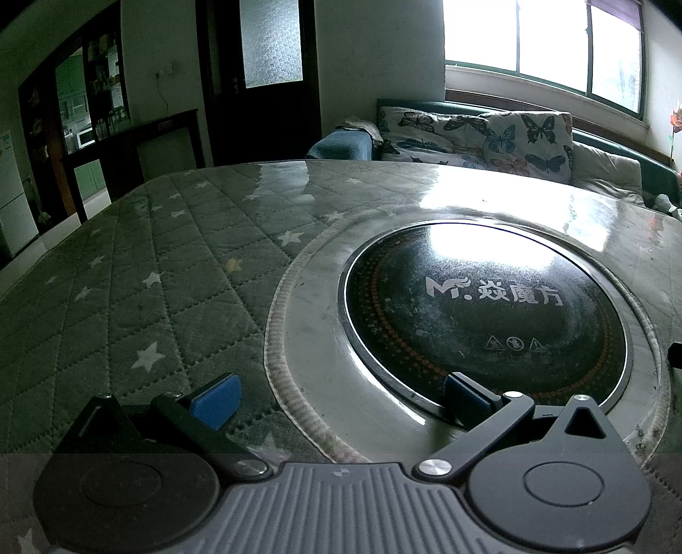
How far back from the lens is the surface at (191, 352)?
(1) 31cm
(2) 16cm
(3) 59cm
(4) 112cm
2
Which sits in front relative to the camera, the surface at (562, 336) or the surface at (109, 128)?
(1) the surface at (562, 336)
(2) the surface at (109, 128)
1
From the surface at (354, 373), how far is the surface at (365, 456)?
(1) 5cm
(2) 9cm
1
How distant is the surface at (384, 272) from the surface at (191, 352)?
(1) 6cm
(2) 9cm
(3) 14cm
3
Please determine whether the surface at (354, 373) is closer to the camera than the surface at (316, 97).
(1) Yes
(2) No
1
What's the camera's distance to the surface at (365, 456)?
(1) 18cm
(2) 28cm
(3) 12cm
(4) 8cm
3
What's the distance from my viewpoint to the surface at (384, 272)?
(1) 3cm
(2) 12cm
(3) 23cm
(4) 6cm
3
